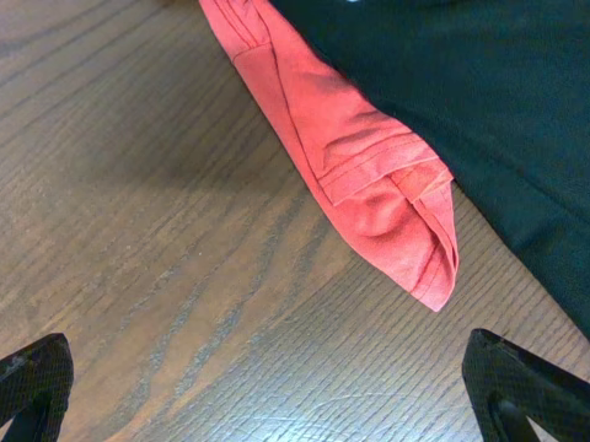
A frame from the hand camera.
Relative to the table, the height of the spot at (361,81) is 1.6 cm.
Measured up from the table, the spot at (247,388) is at 0.0 cm.
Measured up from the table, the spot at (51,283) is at 0.0 cm.
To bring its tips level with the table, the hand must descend 13.5 cm.
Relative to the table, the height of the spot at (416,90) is 1.6 cm.
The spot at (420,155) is 2.3 cm above the table.
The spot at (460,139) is 1.6 cm above the table.
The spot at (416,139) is 2.3 cm above the table.
